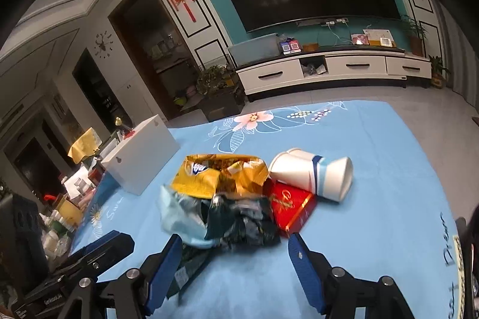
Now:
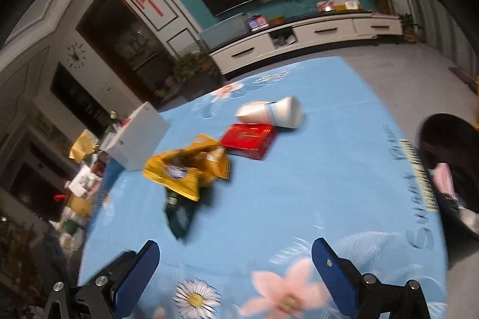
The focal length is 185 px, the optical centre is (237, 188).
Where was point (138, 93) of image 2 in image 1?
[157, 98]
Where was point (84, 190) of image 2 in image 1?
[78, 193]
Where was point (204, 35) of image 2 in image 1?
[233, 49]
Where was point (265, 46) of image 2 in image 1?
[294, 72]
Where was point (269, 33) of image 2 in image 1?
[300, 60]
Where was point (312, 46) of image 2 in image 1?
[342, 79]
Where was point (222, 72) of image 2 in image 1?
[246, 92]
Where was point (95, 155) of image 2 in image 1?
[95, 159]
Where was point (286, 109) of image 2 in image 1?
[337, 177]
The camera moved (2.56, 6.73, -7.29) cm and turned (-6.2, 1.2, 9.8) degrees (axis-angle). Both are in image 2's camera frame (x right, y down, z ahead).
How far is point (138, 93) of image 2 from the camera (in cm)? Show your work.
In image 1: (157, 98)
Lens distortion: too large to triangulate
Depth ≈ 227.9 cm
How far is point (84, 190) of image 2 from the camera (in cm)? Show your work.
In image 1: (78, 193)
Lens distortion: too large to triangulate
Depth ≈ 63.4 cm
